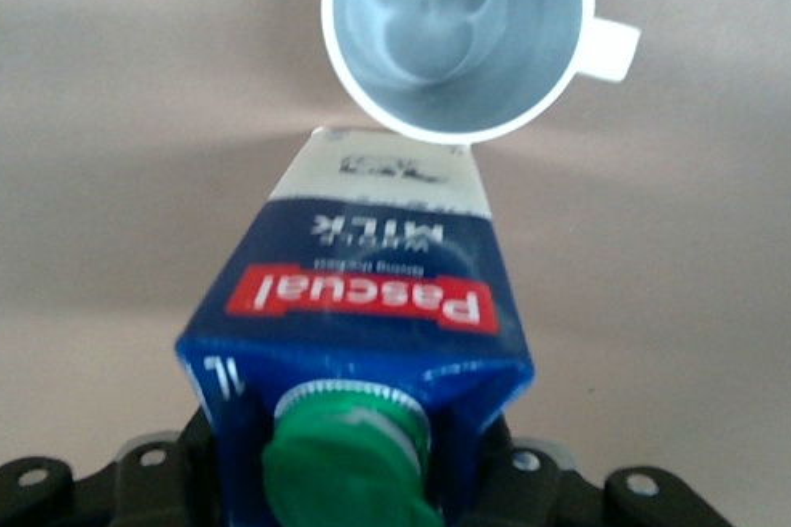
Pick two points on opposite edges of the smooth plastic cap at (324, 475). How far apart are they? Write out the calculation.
Physical size ≈ 2.9 cm
Endpoints: (263, 475), (422, 475)
Size in pixels = 422 - 263 = 159 px
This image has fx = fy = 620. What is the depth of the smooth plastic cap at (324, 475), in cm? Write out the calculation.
Distance from the camera = focal length · physical size / size in pixels = 620 · 2.9 / 159 = 11.3 cm
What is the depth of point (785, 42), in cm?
28.9
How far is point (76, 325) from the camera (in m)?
0.321
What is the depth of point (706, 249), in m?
0.322
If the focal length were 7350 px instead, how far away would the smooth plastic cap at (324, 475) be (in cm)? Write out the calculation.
Distance from the camera = focal length · physical size / size in pixels = 7350 · 2.9 / 159 = 134.1 cm
